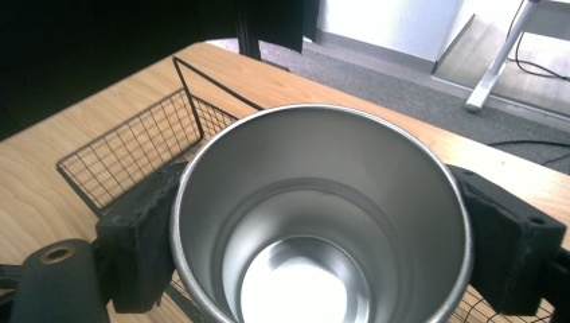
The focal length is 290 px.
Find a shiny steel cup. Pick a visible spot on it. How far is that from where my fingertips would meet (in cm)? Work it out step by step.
Where the fingertips would meet: pixel (307, 178), depth ≈ 11.2 cm
Shiny steel cup: pixel (321, 233), depth ≈ 12.5 cm
Forward = object depth - fingertip depth = 12.5 - 11.2 = 1.3 cm
Right of the fingertips ≈ 0.7 cm
Down from the fingertips ≈ 2.4 cm
Total distance = √(forward² + right² + down²) = √(1.3² + 0.7² + 2.4²) = 2.8 cm
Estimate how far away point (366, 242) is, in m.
0.109
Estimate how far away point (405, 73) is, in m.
1.691
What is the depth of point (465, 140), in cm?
37.8
